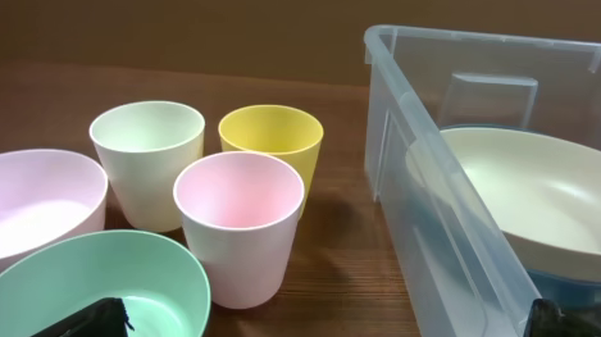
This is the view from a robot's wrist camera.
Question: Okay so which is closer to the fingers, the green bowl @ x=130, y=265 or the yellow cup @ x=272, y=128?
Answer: green bowl

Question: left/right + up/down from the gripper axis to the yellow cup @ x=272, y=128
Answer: 0.047 m left, 0.046 m down

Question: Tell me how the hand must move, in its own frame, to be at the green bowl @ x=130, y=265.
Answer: 0.126 m left, 0.096 m down, 0.138 m forward

